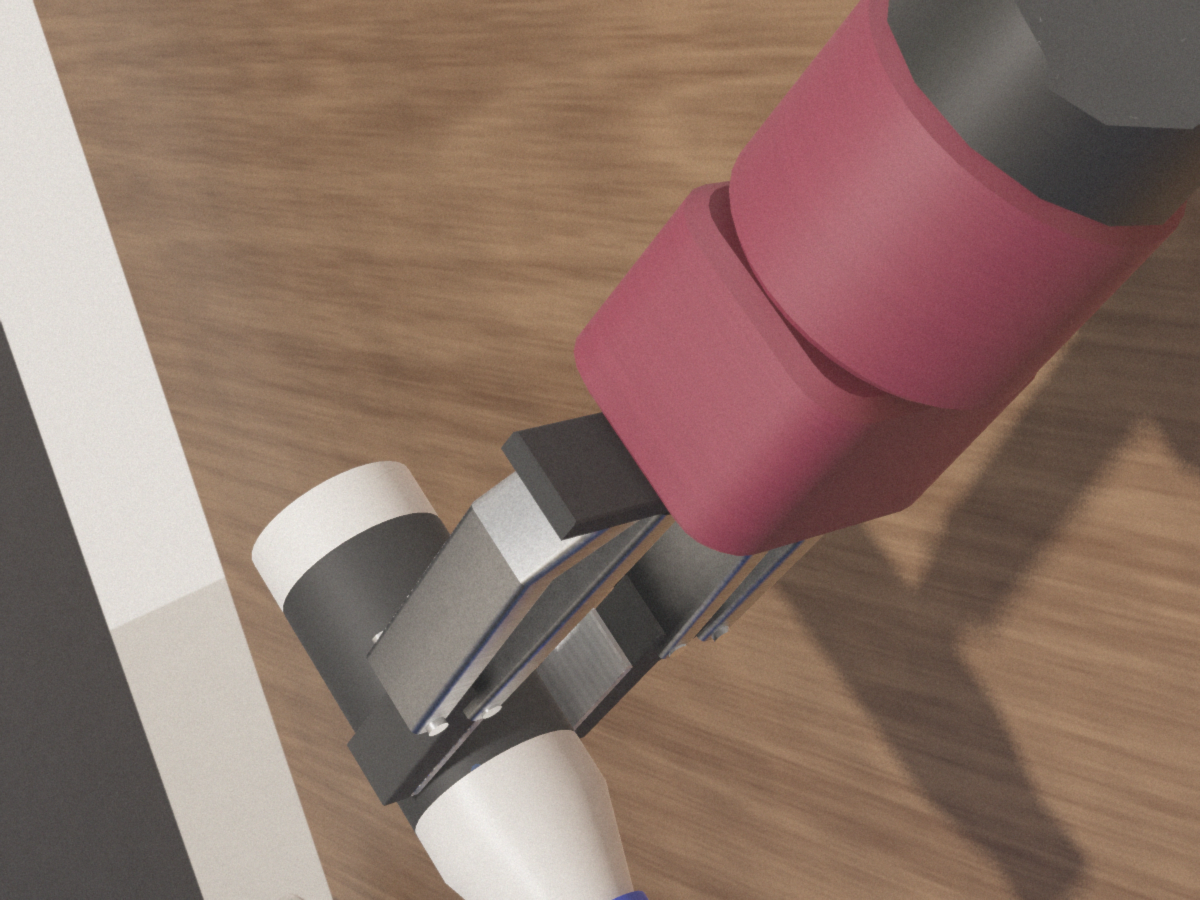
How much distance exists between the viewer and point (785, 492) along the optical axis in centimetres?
48.8

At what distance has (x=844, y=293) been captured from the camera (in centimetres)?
46.5

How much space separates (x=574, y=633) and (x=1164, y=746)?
0.542ft

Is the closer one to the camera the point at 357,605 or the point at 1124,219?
the point at 1124,219

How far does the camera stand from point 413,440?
3.181 feet

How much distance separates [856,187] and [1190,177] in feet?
0.183

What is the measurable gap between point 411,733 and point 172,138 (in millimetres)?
526

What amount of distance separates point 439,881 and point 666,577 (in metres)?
0.558

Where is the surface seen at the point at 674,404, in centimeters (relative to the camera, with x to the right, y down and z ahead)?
(1.4, -0.8, 49.4)

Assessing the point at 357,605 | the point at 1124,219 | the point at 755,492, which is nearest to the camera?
the point at 1124,219

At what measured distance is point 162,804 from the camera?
116.3 cm

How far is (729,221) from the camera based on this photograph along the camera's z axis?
1.599 ft

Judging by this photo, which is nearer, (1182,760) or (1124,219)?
(1124,219)

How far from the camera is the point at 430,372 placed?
936mm

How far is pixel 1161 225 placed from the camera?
1.516 ft

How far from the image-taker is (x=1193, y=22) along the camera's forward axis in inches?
15.71

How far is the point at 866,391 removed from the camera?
476 mm

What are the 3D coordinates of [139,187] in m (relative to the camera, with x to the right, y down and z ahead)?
(-0.188, -0.107, 1.093)

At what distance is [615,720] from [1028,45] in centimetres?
52.0

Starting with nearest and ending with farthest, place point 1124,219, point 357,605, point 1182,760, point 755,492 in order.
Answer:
point 1124,219 < point 755,492 < point 357,605 < point 1182,760

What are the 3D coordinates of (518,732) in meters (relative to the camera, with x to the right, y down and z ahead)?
(-0.018, 0.062, 0.585)

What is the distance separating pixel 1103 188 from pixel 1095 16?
37 millimetres
